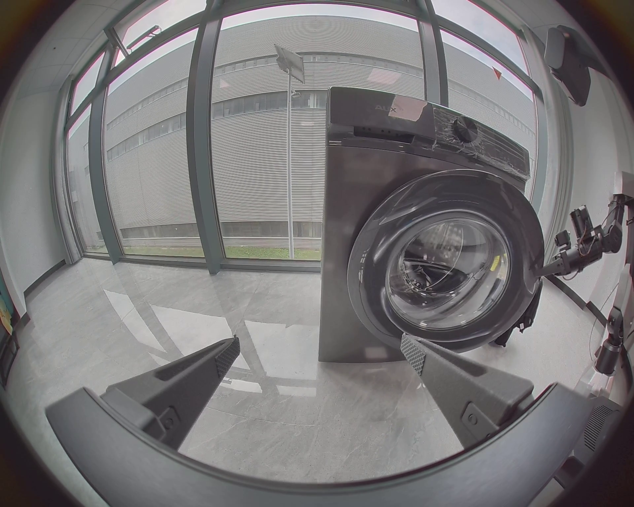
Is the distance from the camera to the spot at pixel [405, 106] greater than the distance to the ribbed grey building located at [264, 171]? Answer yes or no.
no
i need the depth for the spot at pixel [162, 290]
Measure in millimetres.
Its depth is about 930 millimetres.
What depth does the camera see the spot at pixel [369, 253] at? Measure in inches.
About 13.9 inches.
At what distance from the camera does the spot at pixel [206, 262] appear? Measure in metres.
Roughly 1.221 metres.
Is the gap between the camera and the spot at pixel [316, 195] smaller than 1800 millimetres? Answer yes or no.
yes
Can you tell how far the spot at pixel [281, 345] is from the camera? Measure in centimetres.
67.9 centimetres from the camera.
